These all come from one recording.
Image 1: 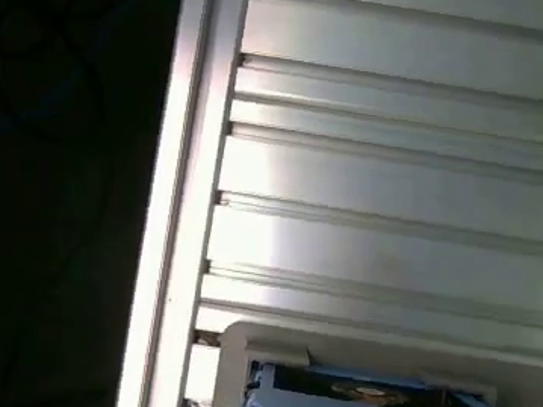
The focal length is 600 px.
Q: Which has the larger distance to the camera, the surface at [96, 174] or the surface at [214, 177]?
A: Between the surface at [96, 174] and the surface at [214, 177], the object deeper in the scene is the surface at [96, 174].
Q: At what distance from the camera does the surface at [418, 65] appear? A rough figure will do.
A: The camera is separated from the surface at [418, 65] by 14 inches.
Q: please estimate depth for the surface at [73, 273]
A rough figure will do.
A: The surface at [73, 273] has a depth from the camera of 45 inches.
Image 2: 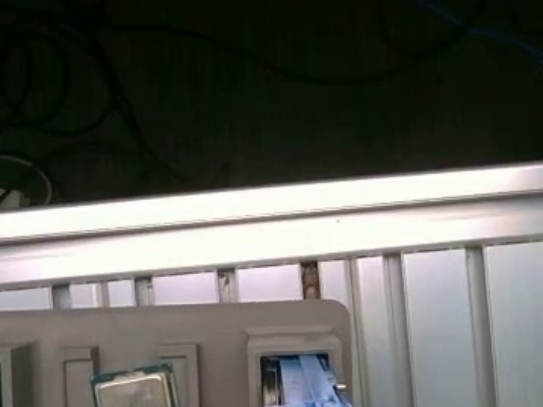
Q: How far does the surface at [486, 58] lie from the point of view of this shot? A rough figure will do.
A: As far as I can tell, the surface at [486, 58] is 44 inches from the camera.
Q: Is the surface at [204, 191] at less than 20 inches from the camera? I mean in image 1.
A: yes
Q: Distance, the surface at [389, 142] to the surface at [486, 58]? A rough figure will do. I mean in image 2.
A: Between the surface at [389, 142] and the surface at [486, 58], the distance is 9 inches.
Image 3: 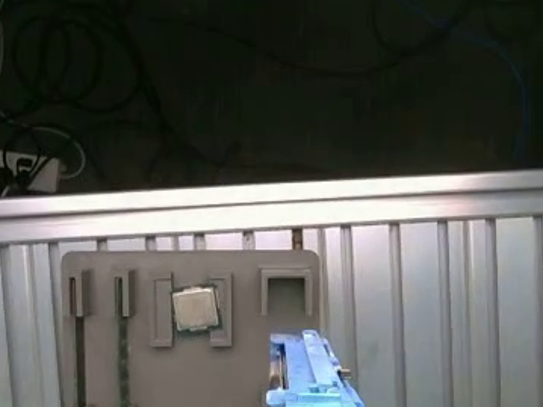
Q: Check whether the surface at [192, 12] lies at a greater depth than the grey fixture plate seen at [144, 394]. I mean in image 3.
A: yes
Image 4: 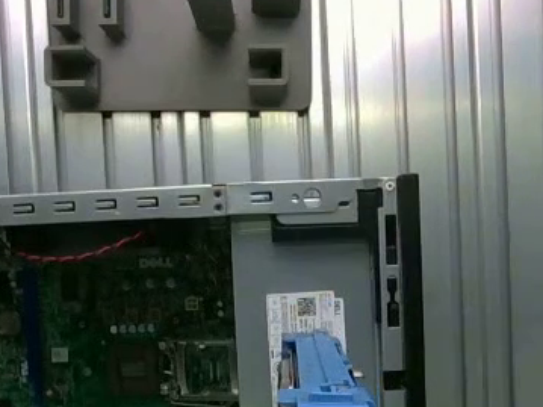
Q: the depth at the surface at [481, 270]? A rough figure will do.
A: The camera is separated from the surface at [481, 270] by 19 inches.
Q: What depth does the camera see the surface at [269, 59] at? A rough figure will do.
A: The z-distance from the camera to the surface at [269, 59] is 18 inches.
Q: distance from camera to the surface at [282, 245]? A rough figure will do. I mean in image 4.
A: The distance between the lens and the surface at [282, 245] is 13 inches.
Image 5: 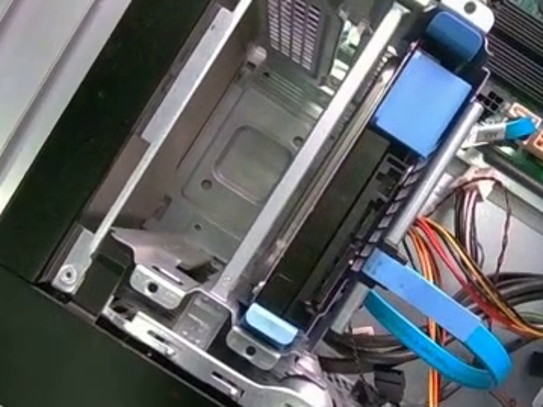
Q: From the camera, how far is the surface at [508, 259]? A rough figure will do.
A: The surface at [508, 259] has a depth from the camera of 13 inches.
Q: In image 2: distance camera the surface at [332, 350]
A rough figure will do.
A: From the lens, the surface at [332, 350] is about 10 inches away.
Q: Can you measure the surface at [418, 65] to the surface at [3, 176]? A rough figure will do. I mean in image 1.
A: The surface at [3, 176] lies at a distance from the surface at [418, 65] of about 40 inches.
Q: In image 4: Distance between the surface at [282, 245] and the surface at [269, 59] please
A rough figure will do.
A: The 3D distance between the surface at [282, 245] and the surface at [269, 59] comes to 7 inches.
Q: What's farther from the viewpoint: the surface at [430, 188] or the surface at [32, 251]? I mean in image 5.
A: Between the surface at [430, 188] and the surface at [32, 251], the object deeper in the scene is the surface at [430, 188].
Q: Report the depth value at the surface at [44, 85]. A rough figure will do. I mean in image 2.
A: The z-distance from the camera to the surface at [44, 85] is 44 inches.
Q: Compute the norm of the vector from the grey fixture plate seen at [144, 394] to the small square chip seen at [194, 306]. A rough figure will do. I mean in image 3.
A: The small square chip seen at [194, 306] lies at a distance from the grey fixture plate seen at [144, 394] of about 3 inches.
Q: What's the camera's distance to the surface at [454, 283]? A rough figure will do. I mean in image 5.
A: The surface at [454, 283] sits 12 inches from the camera.
